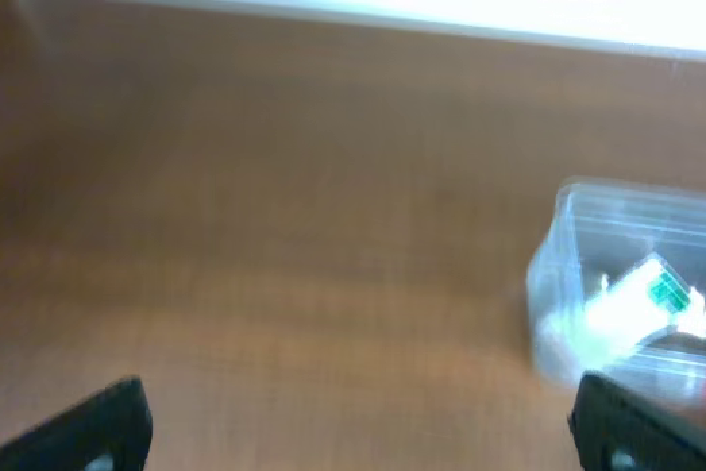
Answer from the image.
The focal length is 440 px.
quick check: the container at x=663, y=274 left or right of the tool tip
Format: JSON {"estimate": "right"}
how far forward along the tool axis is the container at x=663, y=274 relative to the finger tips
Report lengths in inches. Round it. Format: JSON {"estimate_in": 9}
